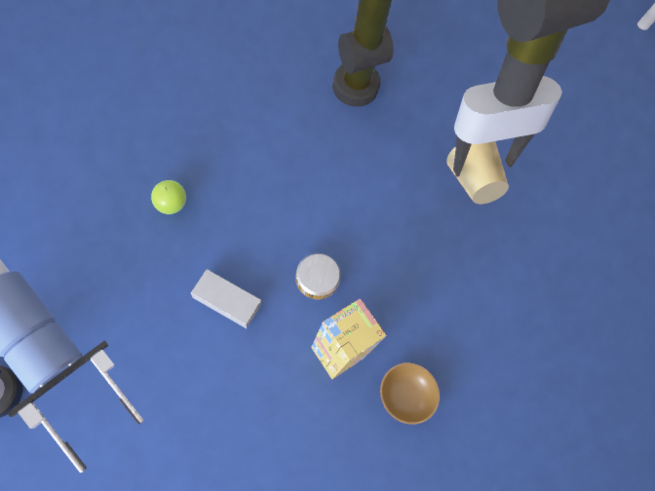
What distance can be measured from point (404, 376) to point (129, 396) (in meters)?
0.494

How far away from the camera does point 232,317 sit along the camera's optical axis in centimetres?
99.7

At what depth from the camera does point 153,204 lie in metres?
1.054

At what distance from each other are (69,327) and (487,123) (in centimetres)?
78.9

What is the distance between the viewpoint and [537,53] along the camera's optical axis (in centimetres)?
66.0

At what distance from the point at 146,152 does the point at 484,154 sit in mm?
675

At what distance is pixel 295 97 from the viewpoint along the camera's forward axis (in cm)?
122.3

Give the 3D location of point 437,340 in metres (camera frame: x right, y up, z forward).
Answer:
(0.205, -0.179, 1.059)

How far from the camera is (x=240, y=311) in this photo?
1001mm

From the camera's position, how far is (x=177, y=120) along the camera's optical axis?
116.9cm

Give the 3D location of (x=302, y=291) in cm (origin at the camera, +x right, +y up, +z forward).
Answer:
(-4.8, -8.8, 104.9)

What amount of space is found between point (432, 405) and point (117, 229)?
2.230ft

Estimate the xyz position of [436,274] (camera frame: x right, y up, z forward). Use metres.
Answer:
(0.213, -0.057, 1.108)

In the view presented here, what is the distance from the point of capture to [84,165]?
1106 millimetres

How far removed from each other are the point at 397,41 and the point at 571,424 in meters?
0.894

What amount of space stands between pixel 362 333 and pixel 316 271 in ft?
0.770

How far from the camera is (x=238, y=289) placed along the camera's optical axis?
3.330 ft

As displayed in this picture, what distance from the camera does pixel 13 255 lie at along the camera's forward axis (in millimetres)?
1020
